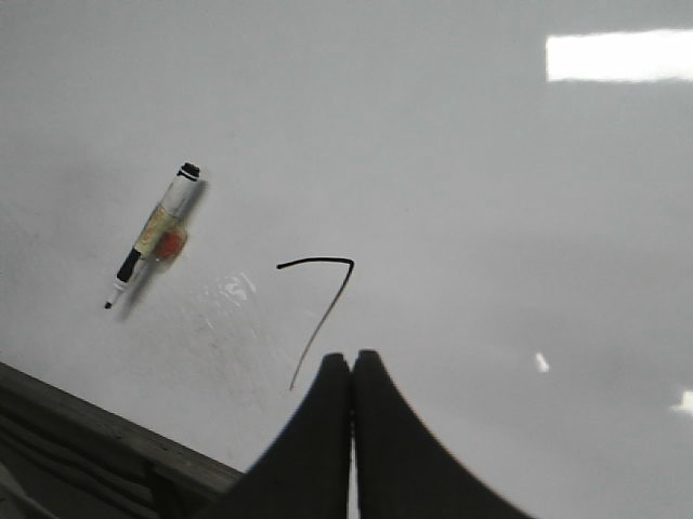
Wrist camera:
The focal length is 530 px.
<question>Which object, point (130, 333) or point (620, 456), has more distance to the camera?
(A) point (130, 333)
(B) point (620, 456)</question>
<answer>(A)</answer>
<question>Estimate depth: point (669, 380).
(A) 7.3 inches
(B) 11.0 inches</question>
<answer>(B)</answer>
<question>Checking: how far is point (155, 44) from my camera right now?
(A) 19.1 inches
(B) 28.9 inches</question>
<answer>(A)</answer>
